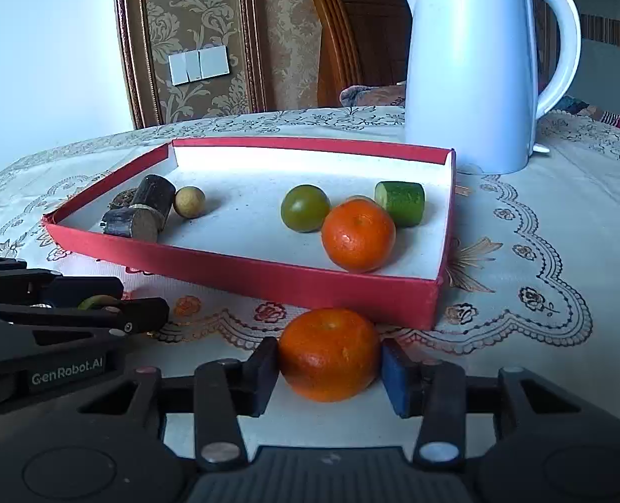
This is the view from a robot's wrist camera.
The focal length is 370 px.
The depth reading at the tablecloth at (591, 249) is 221 millimeters.
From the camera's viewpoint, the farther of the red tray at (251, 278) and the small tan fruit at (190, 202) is the small tan fruit.
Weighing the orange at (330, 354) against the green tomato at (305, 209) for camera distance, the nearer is the orange.
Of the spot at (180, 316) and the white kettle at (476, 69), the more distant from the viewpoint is the white kettle at (476, 69).
